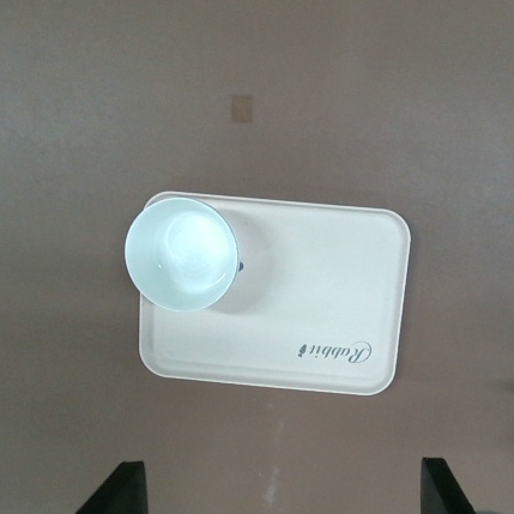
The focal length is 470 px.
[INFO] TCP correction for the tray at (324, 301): 2.0 centimetres to the right / 1.8 centimetres up
